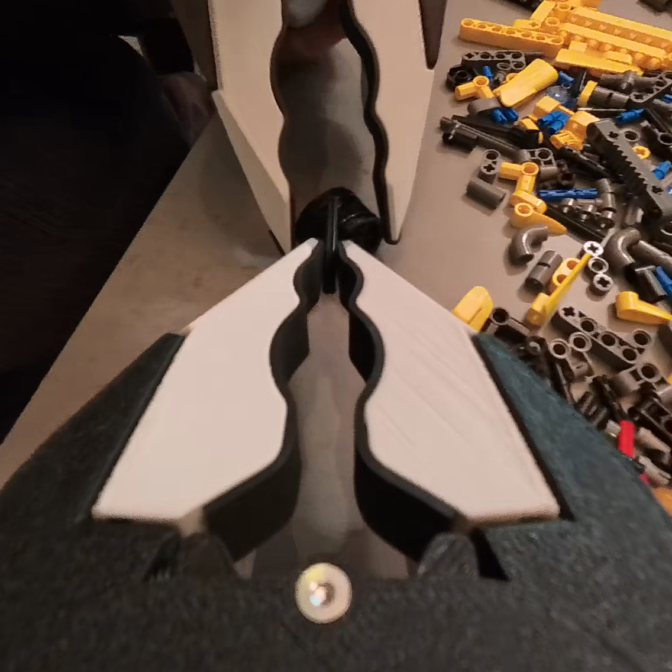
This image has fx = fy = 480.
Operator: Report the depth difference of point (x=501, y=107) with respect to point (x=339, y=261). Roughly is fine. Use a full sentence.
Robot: Along the viewing axis, point (x=501, y=107) lies beyond point (x=339, y=261) by 9 cm.
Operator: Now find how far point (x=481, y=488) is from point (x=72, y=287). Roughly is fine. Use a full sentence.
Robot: The direct distance between point (x=72, y=287) and point (x=481, y=488) works out to 23 cm.
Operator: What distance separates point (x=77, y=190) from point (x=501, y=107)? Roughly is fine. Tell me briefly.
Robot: The distance separating point (x=77, y=190) and point (x=501, y=107) is roughly 22 cm.
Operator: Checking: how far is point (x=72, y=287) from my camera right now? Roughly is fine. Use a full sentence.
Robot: From the viewpoint of this photo, point (x=72, y=287) is 24 cm away.
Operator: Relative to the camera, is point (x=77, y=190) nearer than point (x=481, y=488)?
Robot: no
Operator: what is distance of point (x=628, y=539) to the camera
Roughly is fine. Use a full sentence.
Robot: From where the picture was taken, point (x=628, y=539) is about 6 cm away.
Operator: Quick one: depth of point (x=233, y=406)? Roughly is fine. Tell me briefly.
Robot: The image puts point (x=233, y=406) at a depth of 8 cm.
